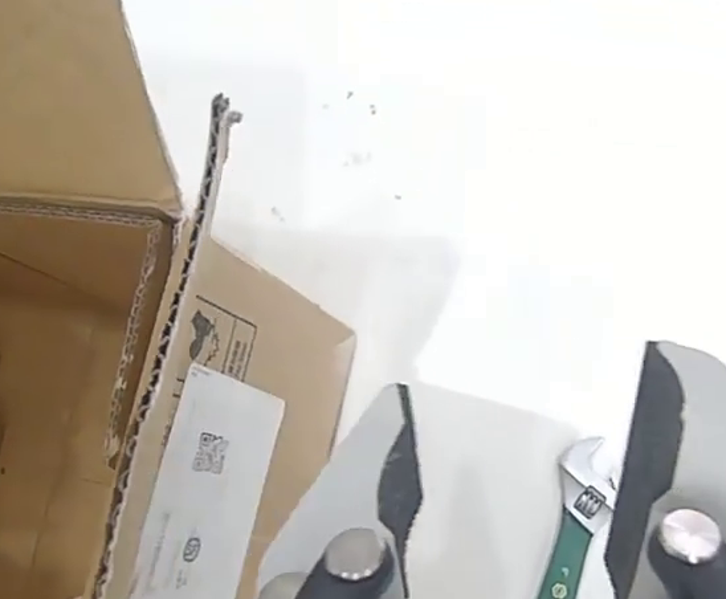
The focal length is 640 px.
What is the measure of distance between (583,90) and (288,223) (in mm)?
205

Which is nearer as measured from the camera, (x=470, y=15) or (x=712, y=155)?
(x=712, y=155)

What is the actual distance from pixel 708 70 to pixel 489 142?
0.462 ft

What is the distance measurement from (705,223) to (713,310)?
2.08 inches

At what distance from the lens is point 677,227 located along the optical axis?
345 millimetres

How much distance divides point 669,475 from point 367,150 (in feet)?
1.234

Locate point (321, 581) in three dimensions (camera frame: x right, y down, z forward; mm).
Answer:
(-7, 37, 84)

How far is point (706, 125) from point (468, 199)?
15.1cm

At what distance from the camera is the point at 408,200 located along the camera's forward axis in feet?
1.368

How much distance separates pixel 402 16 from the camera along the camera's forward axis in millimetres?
461

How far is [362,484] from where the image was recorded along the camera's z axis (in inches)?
4.01

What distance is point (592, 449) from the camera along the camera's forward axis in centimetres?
32.1

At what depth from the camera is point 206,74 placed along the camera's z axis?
50.8cm

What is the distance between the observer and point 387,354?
1.277ft

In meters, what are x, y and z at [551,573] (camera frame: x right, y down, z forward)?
(0.093, 0.142, 0.307)

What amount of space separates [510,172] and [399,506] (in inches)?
12.77

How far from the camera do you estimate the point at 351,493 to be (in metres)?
0.100

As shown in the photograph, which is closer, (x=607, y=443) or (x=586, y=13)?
(x=607, y=443)

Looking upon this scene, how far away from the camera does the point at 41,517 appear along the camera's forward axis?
0.433m

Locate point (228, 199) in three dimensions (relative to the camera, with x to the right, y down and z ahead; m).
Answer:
(-0.087, -0.065, 0.466)

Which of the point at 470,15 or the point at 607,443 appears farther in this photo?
the point at 470,15
